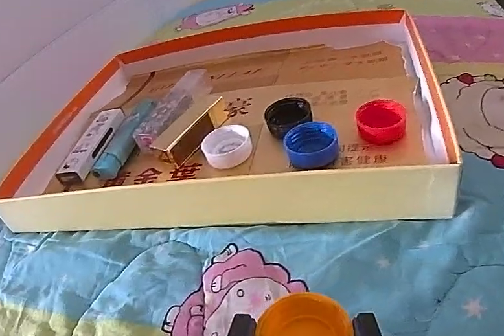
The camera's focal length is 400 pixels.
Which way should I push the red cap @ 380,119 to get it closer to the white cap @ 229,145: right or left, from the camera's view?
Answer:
left
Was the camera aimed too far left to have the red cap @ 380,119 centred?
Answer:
yes
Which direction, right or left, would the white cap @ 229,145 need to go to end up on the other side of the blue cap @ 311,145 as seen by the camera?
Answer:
right
